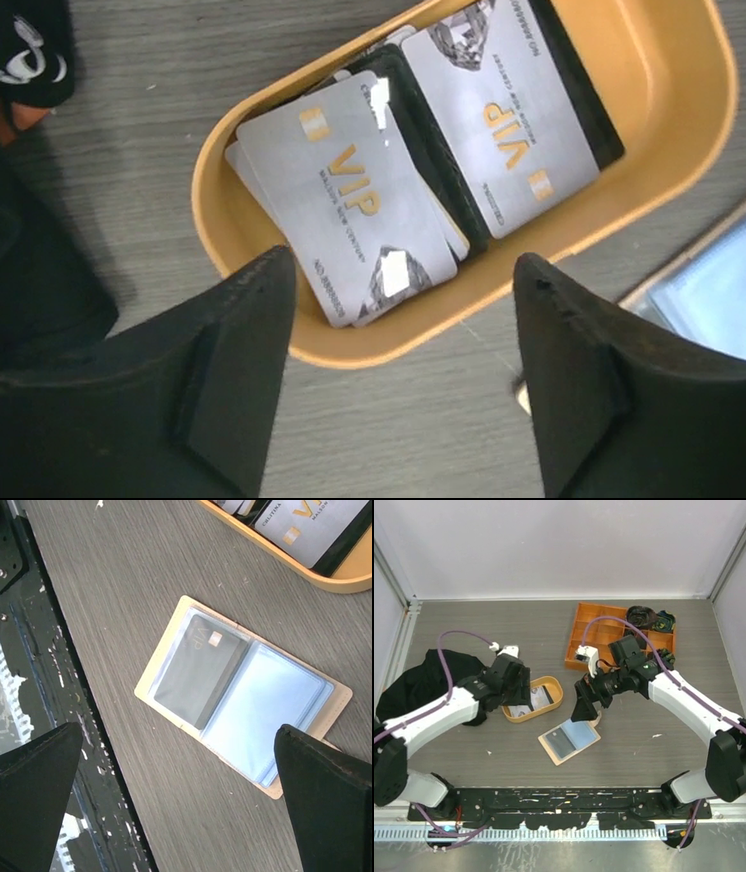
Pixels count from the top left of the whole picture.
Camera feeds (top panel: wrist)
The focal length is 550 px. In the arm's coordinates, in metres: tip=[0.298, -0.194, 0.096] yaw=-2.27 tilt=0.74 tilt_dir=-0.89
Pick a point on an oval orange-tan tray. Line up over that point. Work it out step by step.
Oval orange-tan tray: at (688, 49)
Where the gripper would land: (377, 218)
Error right in the picture ≈ 0.115 m
Error up in the picture ≈ 0.062 m
Picture right, in the arm's axes = (cos(yaw), sin(yaw)) = (cos(-2.27), sin(-2.27)) = (-0.644, -0.765)
Picture up, in the arm's axes = (-sin(yaw), cos(yaw)) = (0.765, -0.644)
Move = error right × picture right + error up × picture up = 0.115 × (-0.644, -0.765) + 0.062 × (0.765, -0.644) = (-0.027, -0.128) m
Goal = tip + move = (0.298, -0.194) + (-0.027, -0.128) = (0.271, -0.322) m
Length of the move = √((-0.027)² + (-0.128)²) = 0.131 m
Lined up before the move (within 0.02 m)? 0.131 ≥ 0.02, so no
